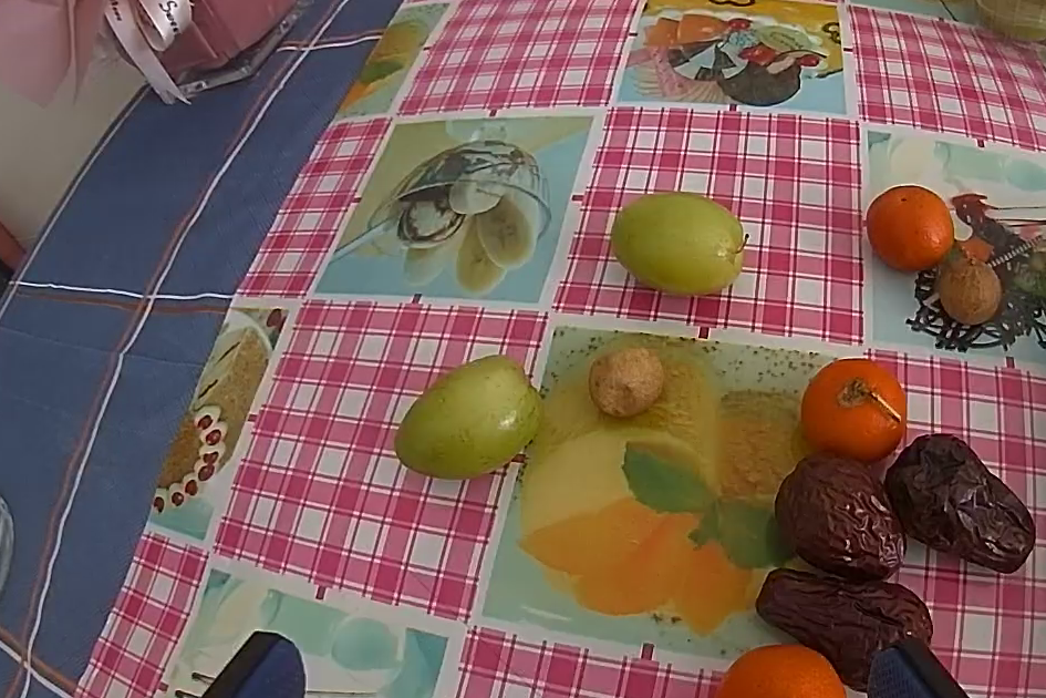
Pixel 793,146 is 0 mm above the tabletop.
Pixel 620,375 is 21 mm above the tabletop.
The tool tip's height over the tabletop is 91 mm.
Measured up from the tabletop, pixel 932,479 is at 30 mm.
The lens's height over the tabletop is 222 mm.
